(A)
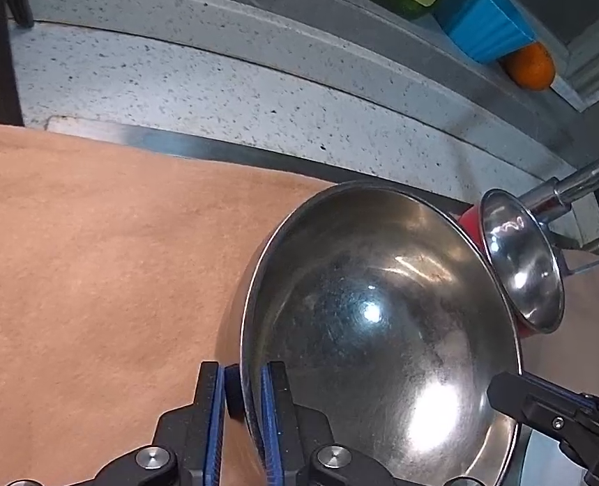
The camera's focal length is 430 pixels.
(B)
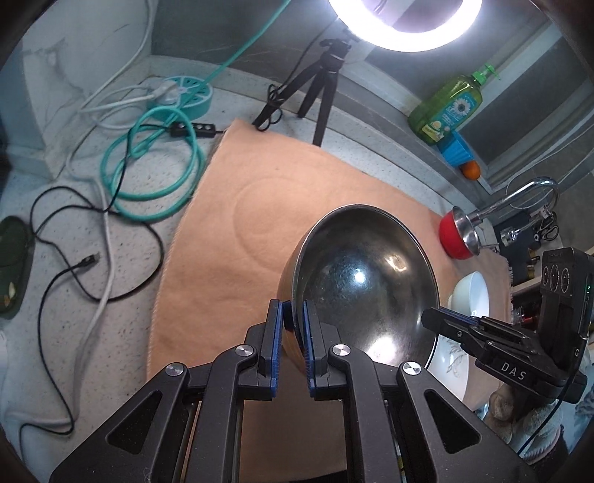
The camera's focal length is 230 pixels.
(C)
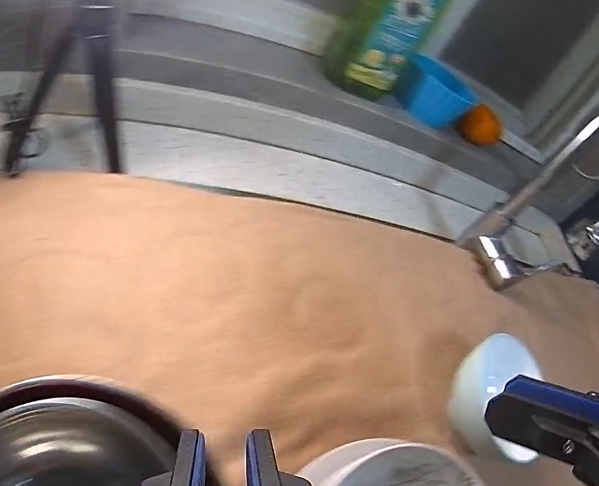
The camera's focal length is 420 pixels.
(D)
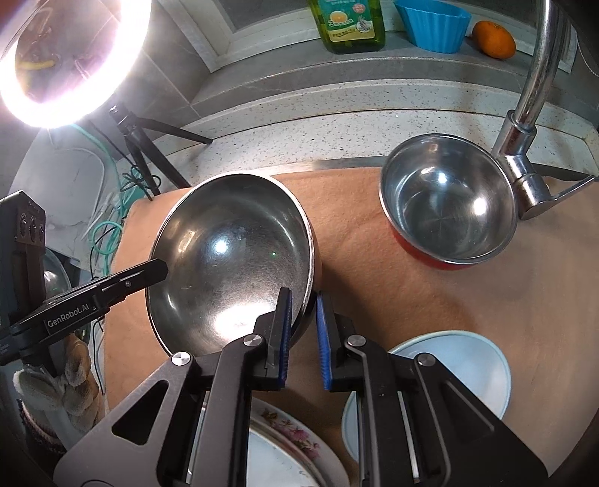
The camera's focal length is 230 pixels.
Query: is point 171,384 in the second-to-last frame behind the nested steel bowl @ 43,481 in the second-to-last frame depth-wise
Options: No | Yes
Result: Yes
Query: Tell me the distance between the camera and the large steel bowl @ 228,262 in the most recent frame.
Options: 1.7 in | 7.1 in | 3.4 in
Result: 7.1 in
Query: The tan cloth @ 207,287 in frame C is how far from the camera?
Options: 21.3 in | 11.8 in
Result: 11.8 in
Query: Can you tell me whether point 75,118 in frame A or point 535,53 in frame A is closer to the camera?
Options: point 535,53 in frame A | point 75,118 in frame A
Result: point 75,118 in frame A
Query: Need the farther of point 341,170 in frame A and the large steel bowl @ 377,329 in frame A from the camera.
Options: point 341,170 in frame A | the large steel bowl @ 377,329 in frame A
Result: point 341,170 in frame A
